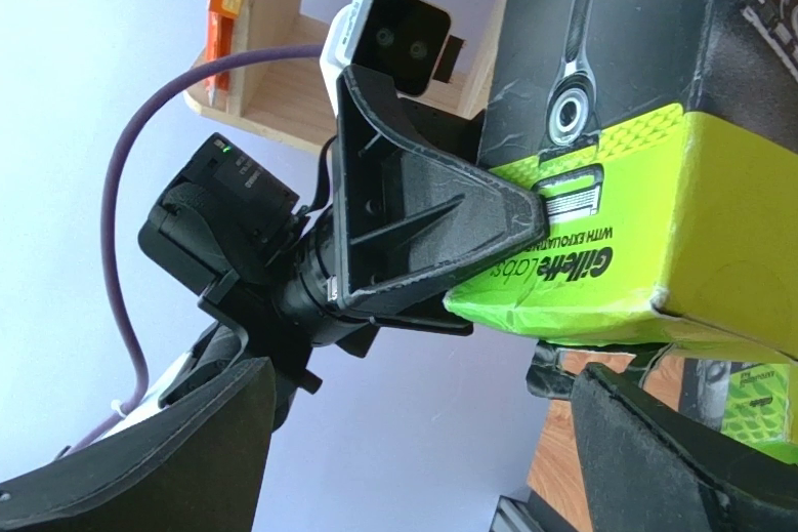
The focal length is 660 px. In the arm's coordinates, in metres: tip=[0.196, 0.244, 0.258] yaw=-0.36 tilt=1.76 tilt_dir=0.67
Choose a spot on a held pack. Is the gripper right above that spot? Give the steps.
Held pack: at (698, 123)
Going straight down, the gripper lands: right of the picture
Offset right in the picture ≈ 0.072 m, ignoring height (the point only appears left of the landing spot because of the viewpoint)
Offset up in the picture ≈ 0.009 m
Picture right, in the arm's axes = (cos(yaw), sin(yaw)) = (cos(-0.36), sin(-0.36)) = (0.936, -0.352)
Picture up, in the arm's axes = (-sin(yaw), cos(yaw)) = (0.352, 0.936)
Move = offset right * picture right + offset up * picture up = 0.072 * (0.936, -0.352) + 0.009 * (0.352, 0.936) = (0.071, -0.017) m
New position = tip + move = (0.196, 0.244) + (0.071, -0.017) = (0.267, 0.227) m
Length of the move = sqrt(0.071^2 + (-0.017)^2) = 0.073 m
Lined up (within 0.02 m)? 0.073 >= 0.02, so no
